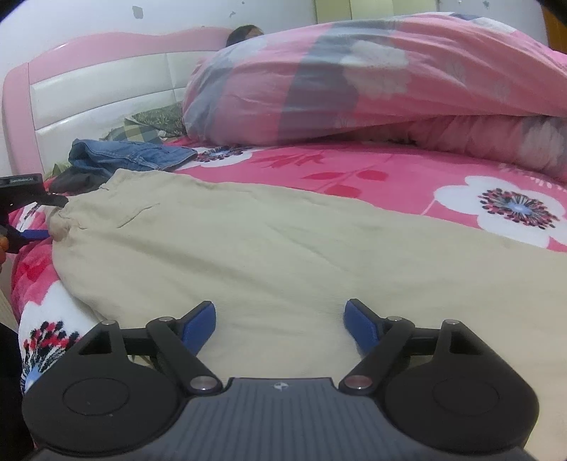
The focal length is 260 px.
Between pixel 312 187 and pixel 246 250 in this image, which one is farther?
pixel 312 187

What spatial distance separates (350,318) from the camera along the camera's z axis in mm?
123

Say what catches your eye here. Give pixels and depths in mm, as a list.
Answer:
- headboard (106, 85): 736 mm

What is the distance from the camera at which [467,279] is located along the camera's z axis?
5.79 inches

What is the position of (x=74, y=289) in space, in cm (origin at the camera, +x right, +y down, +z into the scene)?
(-15.7, 3.5, 15.3)

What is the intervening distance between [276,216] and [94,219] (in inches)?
8.04

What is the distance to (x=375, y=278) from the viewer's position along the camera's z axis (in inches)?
6.10

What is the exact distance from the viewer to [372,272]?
0.525 feet

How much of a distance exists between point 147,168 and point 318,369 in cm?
49.2

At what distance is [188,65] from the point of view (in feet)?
3.265

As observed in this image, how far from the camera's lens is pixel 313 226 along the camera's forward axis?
20.8 centimetres

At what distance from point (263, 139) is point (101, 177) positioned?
0.367 m

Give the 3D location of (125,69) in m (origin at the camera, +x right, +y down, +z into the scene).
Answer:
(-0.648, -0.722, 0.777)

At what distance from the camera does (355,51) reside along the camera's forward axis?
38.4cm

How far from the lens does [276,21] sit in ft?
4.555

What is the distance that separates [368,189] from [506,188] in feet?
0.837

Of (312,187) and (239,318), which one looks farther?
(312,187)

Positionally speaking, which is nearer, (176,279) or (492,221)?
(176,279)
